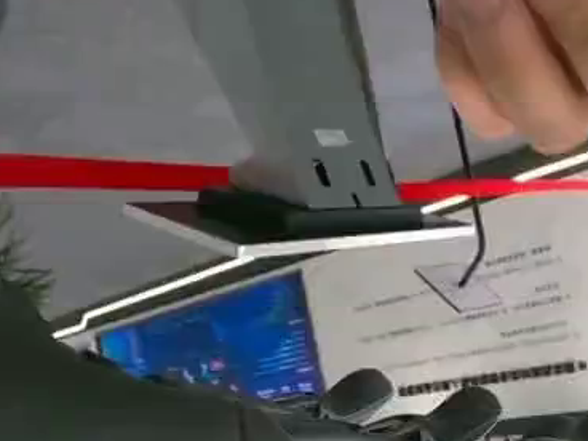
**Question:** Distance between the surface at (48, 71) and the surface at (384, 331) please
**Answer:** A straight line from the surface at (48, 71) to the surface at (384, 331) would be 3.67 m long.

**Question:** Distance between the surface at (539, 280) and the surface at (325, 150) please
**Answer:** A straight line from the surface at (539, 280) to the surface at (325, 150) would be 4.26 m long.

**Question:** Distance between the surface at (529, 339) and the surface at (312, 146) please
**Answer:** A straight line from the surface at (529, 339) to the surface at (312, 146) would be 4.38 m long.

**Question:** Depth reading at the surface at (325, 150)?
**Answer:** Looking through the camera, the surface at (325, 150) is about 1.11 m away.

**Question:** For this image, determine the depth of the surface at (384, 331).
**Answer:** The depth at the surface at (384, 331) is 5.73 m.

